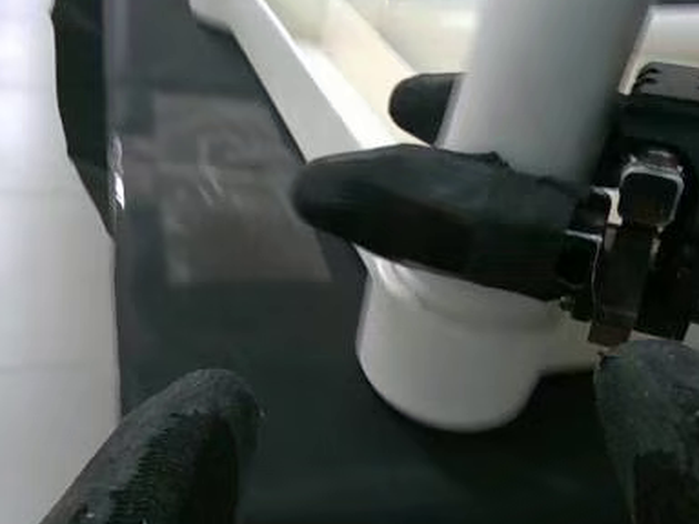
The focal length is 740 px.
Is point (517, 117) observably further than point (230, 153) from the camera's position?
No

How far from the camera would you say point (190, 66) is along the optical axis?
0.405 m

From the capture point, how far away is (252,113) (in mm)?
367

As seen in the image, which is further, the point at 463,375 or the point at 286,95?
the point at 286,95

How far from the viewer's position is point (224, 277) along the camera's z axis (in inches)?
10.04

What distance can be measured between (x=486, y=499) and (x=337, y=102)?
0.179 meters

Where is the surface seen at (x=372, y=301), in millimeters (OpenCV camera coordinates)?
(7, 11, 210)

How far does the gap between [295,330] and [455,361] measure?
0.064m

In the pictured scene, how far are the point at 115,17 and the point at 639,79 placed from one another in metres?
0.371

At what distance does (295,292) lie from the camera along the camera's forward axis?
254 millimetres

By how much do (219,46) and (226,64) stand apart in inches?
1.10

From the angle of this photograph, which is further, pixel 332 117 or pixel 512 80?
pixel 332 117

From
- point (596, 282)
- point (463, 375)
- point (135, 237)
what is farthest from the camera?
point (135, 237)

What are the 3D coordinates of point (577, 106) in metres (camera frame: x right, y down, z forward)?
(0.046, -0.031, 0.146)

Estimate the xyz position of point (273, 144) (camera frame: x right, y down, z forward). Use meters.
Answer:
(-0.035, -0.054, 0.344)

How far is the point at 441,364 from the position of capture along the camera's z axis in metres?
0.194

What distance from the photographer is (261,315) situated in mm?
240

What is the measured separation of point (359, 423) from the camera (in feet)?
0.675

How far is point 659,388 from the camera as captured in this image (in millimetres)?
77

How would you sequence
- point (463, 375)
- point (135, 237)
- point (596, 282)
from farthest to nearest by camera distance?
point (135, 237) → point (463, 375) → point (596, 282)

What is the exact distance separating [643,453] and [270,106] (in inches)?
12.74

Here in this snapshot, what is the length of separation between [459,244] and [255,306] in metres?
0.115

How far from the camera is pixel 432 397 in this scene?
20.2 centimetres
